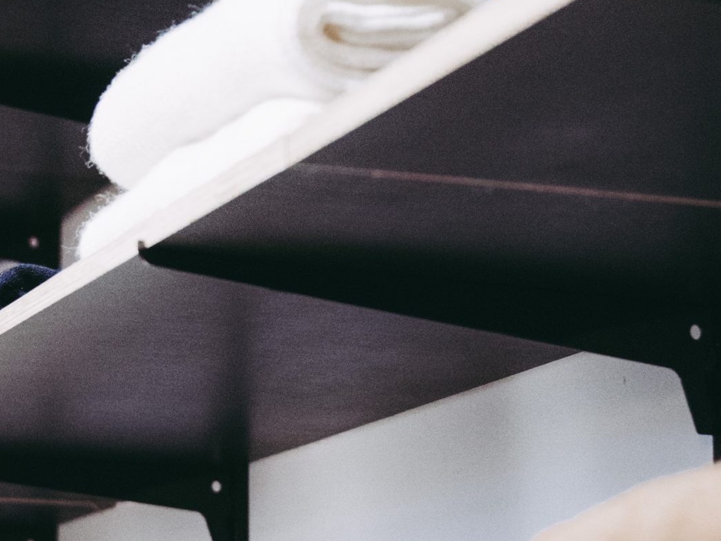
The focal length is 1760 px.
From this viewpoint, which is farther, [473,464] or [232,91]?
[473,464]

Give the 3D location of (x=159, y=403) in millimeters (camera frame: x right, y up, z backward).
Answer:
(-158, -105, -1378)

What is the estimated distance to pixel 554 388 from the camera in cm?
122

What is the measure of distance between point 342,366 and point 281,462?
0.32 metres

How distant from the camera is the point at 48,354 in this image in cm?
123

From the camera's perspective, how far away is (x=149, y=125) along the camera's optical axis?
1.04 m

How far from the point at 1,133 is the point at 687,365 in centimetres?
87

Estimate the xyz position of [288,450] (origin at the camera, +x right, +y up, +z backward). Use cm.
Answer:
(-6, -16, -152)

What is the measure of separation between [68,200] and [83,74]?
13.2 inches

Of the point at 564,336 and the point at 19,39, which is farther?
the point at 19,39

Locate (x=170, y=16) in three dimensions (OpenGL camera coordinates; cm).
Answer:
(-16, 21, -145)

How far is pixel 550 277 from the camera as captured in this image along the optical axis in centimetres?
102

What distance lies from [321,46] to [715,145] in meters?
0.21

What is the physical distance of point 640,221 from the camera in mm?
935

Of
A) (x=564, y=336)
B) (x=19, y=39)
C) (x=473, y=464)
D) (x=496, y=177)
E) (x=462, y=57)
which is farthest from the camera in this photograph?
(x=19, y=39)

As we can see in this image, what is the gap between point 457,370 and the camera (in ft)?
4.09

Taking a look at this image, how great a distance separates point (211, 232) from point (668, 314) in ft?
0.97

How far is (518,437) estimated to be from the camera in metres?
1.24

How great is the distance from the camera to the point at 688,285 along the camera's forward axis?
3.44 ft

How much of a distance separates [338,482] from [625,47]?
0.78 meters

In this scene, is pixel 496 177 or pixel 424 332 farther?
pixel 424 332

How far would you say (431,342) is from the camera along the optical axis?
3.82 ft

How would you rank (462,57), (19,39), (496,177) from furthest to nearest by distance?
(19,39) > (496,177) > (462,57)
